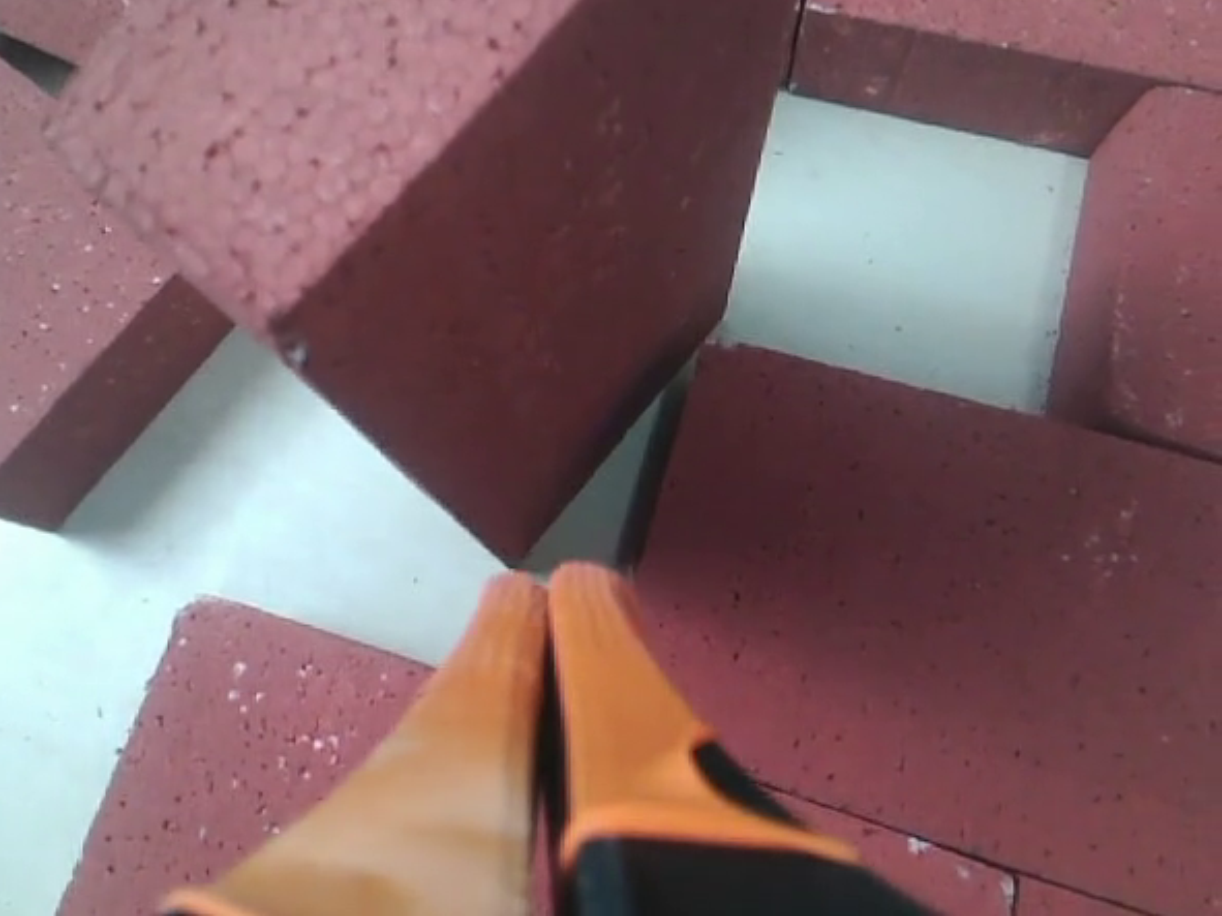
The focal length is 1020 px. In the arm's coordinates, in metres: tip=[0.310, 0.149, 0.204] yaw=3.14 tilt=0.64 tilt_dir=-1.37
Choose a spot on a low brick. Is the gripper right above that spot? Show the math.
Low brick: at (1136, 369)
Where the gripper would land: (633, 653)
Gap right in the picture ≈ 0.144 m
Gap up in the picture ≈ 0.080 m
Picture right, in the arm's axes = (cos(yaw), sin(yaw)) = (cos(3.14), sin(3.14)) = (-1.000, 0.002)
Picture up, in the arm's axes = (-sin(yaw), cos(yaw)) = (-0.002, -1.000)
Move = gap right * picture right + gap up * picture up = 0.144 * (-1.000, 0.002) + 0.080 * (-0.002, -1.000) = (-0.144, -0.080) m
New position = tip + move = (0.310, 0.149) + (-0.144, -0.080) = (0.166, 0.069) m
Length of the move = sqrt((-0.144)^2 + (-0.080)^2) = 0.165 m
Lined up (within 0.02 m)? 0.165 >= 0.02, so no
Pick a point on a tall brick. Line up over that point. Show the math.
Tall brick: at (1026, 32)
Where the gripper would land: (633, 653)
Gap right in the picture ≈ 0.128 m
Gap up in the picture ≈ 0.195 m
Picture right, in the arm's axes = (cos(yaw), sin(yaw)) = (cos(3.14), sin(3.14)) = (-1.000, 0.002)
Picture up, in the arm's axes = (-sin(yaw), cos(yaw)) = (-0.002, -1.000)
Move = gap right * picture right + gap up * picture up = 0.128 * (-1.000, 0.002) + 0.195 * (-0.002, -1.000) = (-0.128, -0.195) m
New position = tip + move = (0.310, 0.149) + (-0.128, -0.195) = (0.182, -0.046) m
Length of the move = sqrt((-0.128)^2 + (-0.195)^2) = 0.233 m
Lined up already (within 0.02 m)? 0.233 >= 0.02, so no
